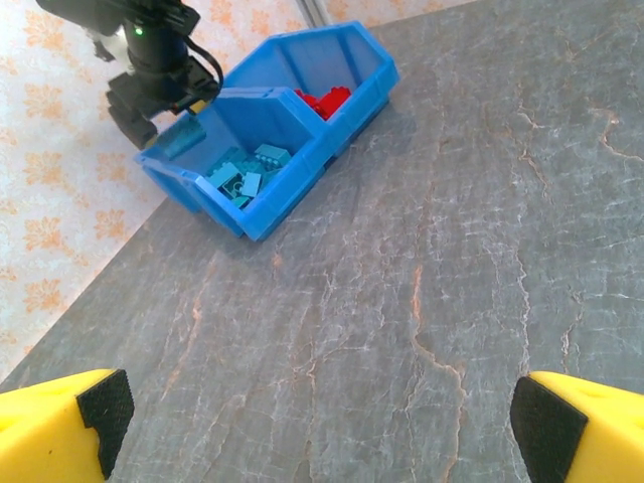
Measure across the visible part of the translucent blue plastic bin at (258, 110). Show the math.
Physical size: about 35.4 cm
Edges: (188, 208), (375, 40)
Apparent size = sqrt((375 - 188)^2 + (208 - 40)^2) = 251 px
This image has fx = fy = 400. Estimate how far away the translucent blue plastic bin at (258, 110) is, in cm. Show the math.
Depth = focal length * physical size / apparent size = 400 * 35.4 / 251 = 56.4 cm
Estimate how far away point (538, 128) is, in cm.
40.2
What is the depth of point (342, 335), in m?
0.349
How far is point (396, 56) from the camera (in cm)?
64.8
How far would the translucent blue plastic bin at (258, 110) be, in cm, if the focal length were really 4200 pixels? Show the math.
Depth = focal length * physical size / apparent size = 4200 * 35.4 / 251 = 592.4 cm
